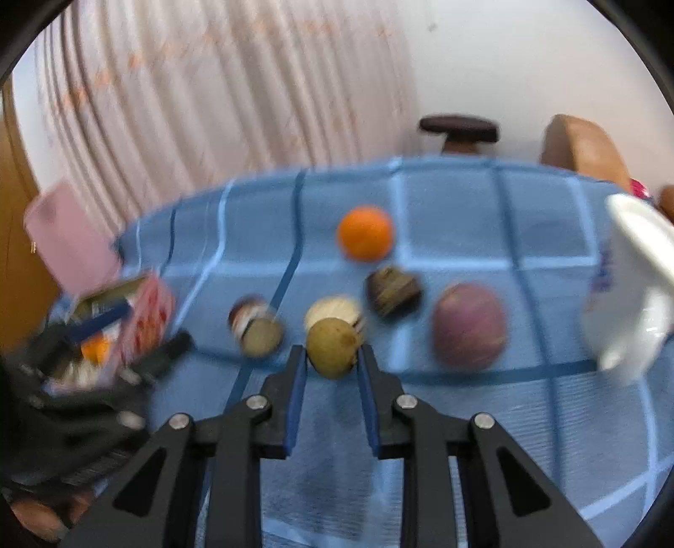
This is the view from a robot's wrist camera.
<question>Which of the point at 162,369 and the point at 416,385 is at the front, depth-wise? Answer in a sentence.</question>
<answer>The point at 162,369 is closer.</answer>
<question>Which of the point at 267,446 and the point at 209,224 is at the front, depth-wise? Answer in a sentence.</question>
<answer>The point at 267,446 is closer.</answer>
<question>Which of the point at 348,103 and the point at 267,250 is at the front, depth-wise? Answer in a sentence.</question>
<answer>The point at 267,250 is closer.</answer>
